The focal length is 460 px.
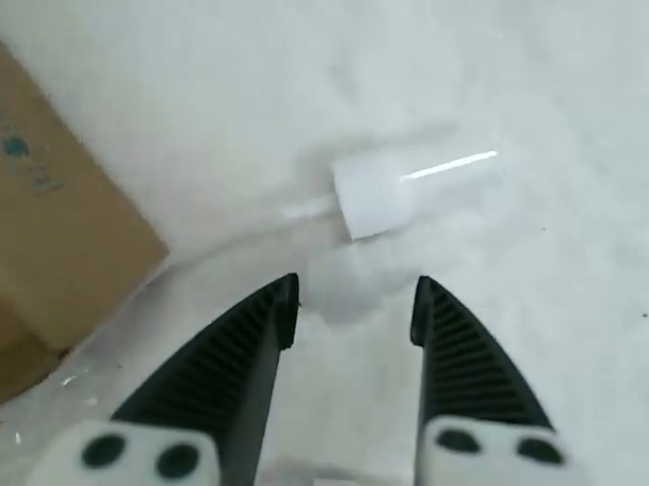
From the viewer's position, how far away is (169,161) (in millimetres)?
140

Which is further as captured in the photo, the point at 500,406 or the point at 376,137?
the point at 376,137

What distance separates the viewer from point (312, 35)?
121mm

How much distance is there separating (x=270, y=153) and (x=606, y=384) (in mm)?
139

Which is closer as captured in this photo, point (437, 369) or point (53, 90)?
point (437, 369)

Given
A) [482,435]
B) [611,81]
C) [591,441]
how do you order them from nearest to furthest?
[482,435]
[611,81]
[591,441]

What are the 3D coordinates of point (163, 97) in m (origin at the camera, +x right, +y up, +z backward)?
(-0.044, 0.040, -0.133)

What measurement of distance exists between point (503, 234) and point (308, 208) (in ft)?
0.198

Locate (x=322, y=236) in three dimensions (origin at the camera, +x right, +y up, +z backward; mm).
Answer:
(1, 0, -148)

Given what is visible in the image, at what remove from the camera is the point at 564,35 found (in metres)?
0.118

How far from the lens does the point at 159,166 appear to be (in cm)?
14.2

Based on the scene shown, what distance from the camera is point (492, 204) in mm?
138

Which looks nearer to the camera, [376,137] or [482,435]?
[482,435]

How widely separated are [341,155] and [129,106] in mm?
64

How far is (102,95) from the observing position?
0.135 metres

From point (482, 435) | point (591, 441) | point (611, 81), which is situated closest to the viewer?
point (482, 435)

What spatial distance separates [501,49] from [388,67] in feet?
0.094

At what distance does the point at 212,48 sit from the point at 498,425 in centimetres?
11.3

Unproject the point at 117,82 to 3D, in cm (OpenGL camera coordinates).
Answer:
(-5.8, 4.4, -13.3)

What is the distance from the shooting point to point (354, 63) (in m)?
0.127

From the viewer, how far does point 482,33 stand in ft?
0.386

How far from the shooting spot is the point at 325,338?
16.7 cm

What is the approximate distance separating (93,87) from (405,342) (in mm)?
128
